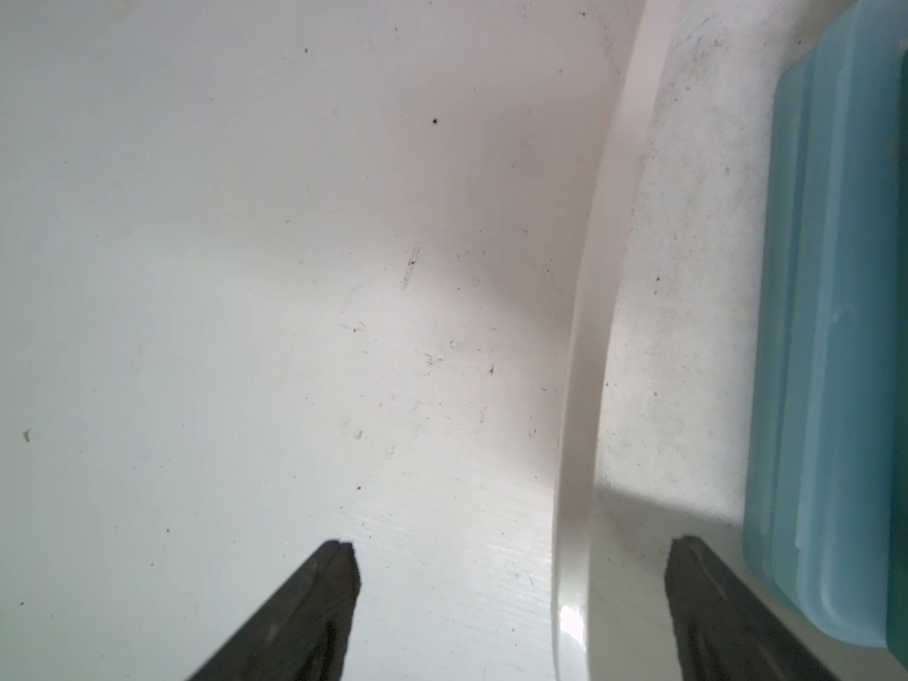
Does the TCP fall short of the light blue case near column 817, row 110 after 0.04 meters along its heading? Yes.
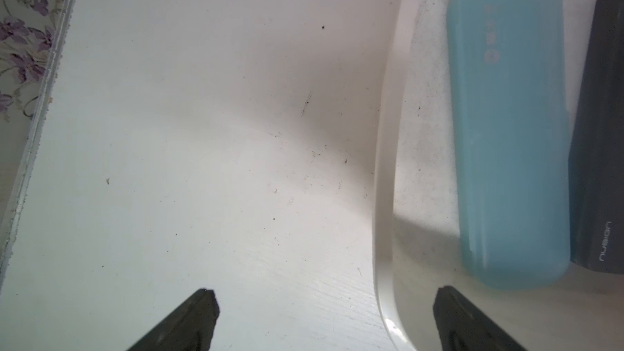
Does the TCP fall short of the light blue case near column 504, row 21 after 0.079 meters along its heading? Yes.
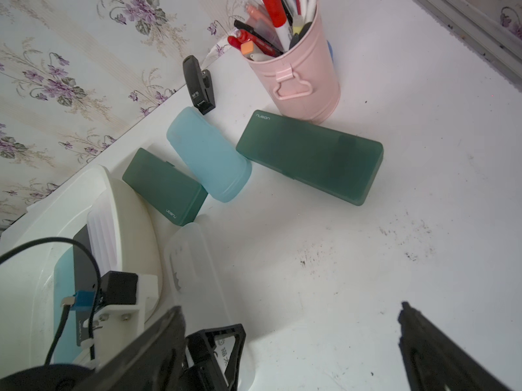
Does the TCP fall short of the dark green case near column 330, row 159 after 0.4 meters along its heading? No.
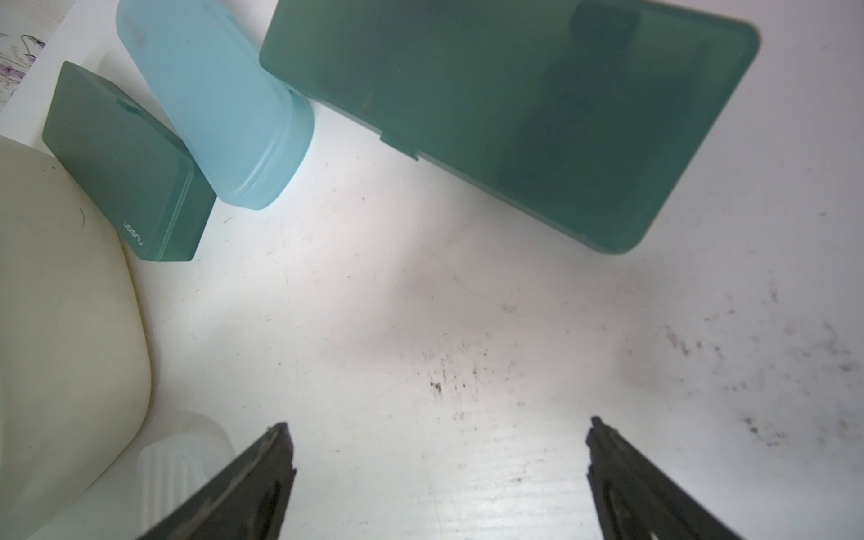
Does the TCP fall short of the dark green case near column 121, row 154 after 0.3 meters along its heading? No.
